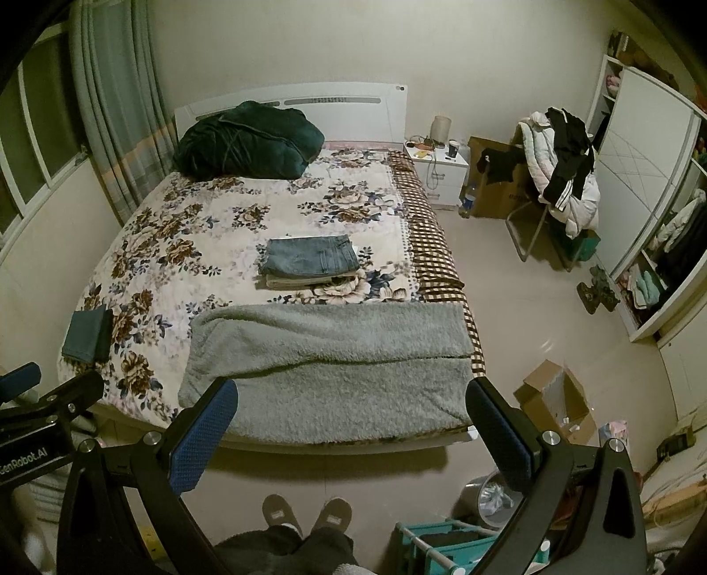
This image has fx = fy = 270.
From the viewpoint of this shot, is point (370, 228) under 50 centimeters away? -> no
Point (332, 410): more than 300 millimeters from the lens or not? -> yes
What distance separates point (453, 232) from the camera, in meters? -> about 1.853 meters
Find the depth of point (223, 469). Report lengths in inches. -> about 35.1 inches
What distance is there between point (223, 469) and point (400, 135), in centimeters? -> about 227.8 centimeters
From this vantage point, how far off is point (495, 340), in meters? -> about 1.343 meters
